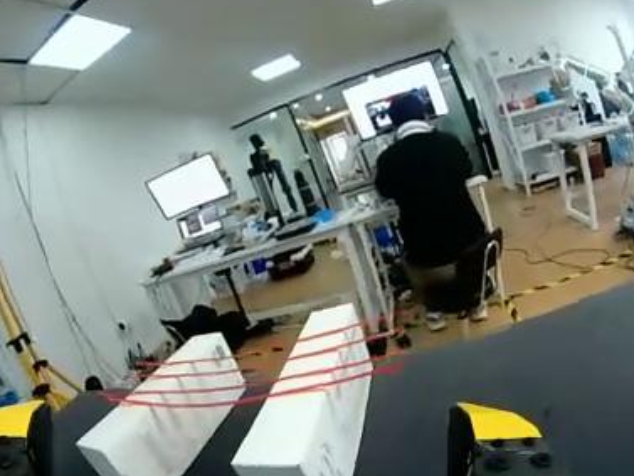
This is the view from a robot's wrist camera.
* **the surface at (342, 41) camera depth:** 4.26 m.
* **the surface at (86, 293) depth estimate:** 2.41 m.
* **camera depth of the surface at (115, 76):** 2.75 m.
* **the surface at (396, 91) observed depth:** 2.05 m.
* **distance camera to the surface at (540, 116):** 3.56 m.
